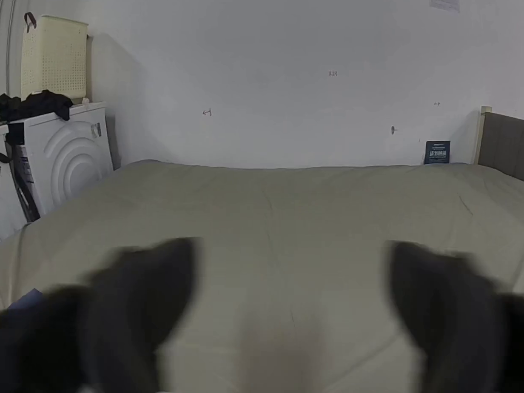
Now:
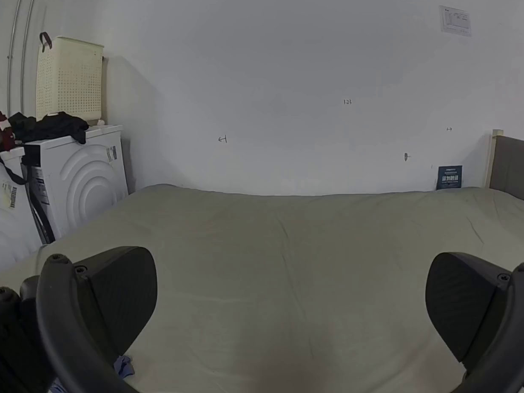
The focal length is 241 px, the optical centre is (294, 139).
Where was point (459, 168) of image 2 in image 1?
[447, 143]
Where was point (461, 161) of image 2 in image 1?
[449, 137]
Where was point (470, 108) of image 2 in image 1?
[458, 83]
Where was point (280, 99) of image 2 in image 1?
[265, 70]
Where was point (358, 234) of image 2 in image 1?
[344, 203]
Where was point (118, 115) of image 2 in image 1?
[102, 91]
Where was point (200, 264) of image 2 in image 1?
[180, 234]
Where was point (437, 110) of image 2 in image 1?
[425, 84]
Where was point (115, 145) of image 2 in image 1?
[99, 122]
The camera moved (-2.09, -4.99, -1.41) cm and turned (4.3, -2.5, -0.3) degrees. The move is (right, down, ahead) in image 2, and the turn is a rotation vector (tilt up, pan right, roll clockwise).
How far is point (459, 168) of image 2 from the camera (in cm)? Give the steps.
Match in image 1: (447, 143)
Lens distortion: too large to triangulate
Estimated depth ≈ 120.9 cm
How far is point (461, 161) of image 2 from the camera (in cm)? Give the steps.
Match in image 1: (449, 137)
Lens distortion: too large to triangulate
Estimated depth ≈ 120.4 cm
